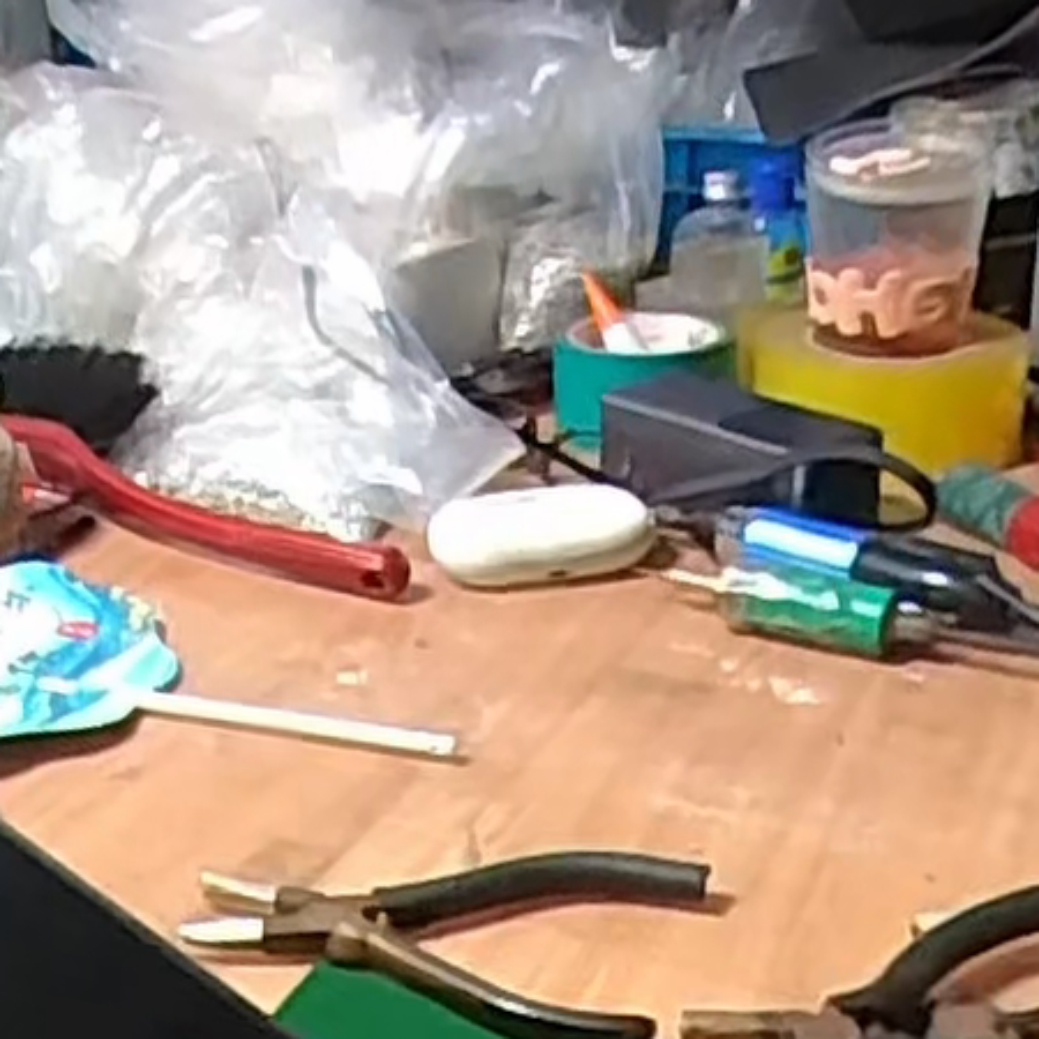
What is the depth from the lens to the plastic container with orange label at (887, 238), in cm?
75.0
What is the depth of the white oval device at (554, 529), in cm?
67.2
